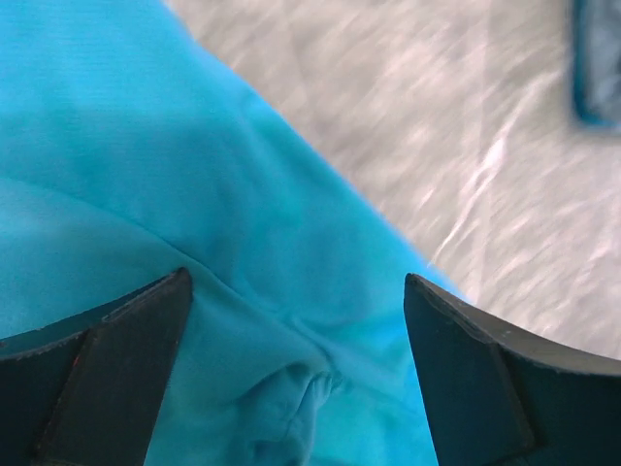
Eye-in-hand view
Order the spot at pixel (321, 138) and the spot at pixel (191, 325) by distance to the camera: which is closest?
spot at pixel (191, 325)
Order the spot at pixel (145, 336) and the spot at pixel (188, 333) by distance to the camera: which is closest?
spot at pixel (145, 336)
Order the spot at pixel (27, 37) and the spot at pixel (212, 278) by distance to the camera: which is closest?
spot at pixel (27, 37)
